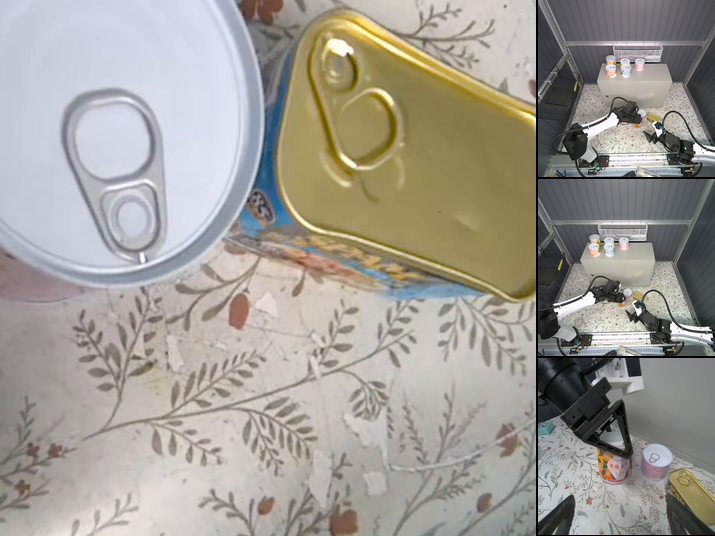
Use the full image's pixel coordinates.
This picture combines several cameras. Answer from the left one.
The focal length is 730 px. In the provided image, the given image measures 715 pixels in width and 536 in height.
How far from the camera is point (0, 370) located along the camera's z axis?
0.636 ft

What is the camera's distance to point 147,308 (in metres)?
0.219

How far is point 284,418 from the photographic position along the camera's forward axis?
0.792 ft

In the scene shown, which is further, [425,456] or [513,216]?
[425,456]

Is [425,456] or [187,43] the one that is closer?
[187,43]

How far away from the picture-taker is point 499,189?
23.0 cm

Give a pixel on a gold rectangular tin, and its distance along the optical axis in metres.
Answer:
(416,160), 0.215 metres

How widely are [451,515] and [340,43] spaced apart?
0.167 m

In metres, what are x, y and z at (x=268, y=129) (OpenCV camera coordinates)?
(-0.001, -0.032, 0.195)

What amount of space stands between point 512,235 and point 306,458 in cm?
9.1

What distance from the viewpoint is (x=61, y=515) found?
0.654ft

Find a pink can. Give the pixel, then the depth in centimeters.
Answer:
(90,92), 15.3 centimeters

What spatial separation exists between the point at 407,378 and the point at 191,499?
9.3 cm

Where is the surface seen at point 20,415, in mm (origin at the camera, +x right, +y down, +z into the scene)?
(-70, 39, 196)

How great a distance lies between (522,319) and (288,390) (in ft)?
0.363

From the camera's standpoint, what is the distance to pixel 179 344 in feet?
0.734

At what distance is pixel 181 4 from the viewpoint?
16.5 cm

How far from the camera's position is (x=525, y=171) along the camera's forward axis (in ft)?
0.774
